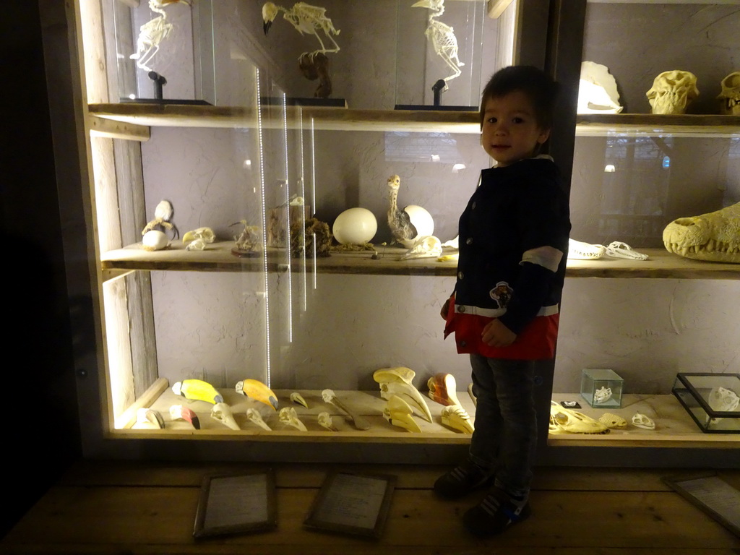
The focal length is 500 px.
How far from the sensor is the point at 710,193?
1482 millimetres

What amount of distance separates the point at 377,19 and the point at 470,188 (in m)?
0.56

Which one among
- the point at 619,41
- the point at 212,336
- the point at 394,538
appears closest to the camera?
the point at 394,538

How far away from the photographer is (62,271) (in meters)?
1.29

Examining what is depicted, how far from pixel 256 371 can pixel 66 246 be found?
24.9 inches

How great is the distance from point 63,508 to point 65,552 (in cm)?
16

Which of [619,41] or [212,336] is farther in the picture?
[212,336]

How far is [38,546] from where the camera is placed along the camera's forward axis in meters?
1.10

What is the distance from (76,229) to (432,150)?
38.6 inches

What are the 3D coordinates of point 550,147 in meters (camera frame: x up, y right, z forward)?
(0.31, 0.43, 1.19)

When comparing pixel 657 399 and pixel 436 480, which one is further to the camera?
pixel 657 399

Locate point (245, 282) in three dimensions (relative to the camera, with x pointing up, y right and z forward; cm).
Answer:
(-2, -37, 149)

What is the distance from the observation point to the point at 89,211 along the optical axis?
1.26 metres

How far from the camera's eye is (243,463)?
1389mm

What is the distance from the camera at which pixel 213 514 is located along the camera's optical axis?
119 centimetres

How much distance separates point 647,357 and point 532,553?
33.4 inches

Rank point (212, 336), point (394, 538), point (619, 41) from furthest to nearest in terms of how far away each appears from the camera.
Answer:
1. point (212, 336)
2. point (619, 41)
3. point (394, 538)

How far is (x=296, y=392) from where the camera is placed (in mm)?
1571

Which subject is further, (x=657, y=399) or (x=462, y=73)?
(x=657, y=399)

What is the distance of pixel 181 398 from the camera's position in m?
1.62

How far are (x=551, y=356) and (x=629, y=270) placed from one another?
404 millimetres

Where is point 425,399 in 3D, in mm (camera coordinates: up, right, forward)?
(-394, 179, 1607)

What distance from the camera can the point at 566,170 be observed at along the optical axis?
1200mm
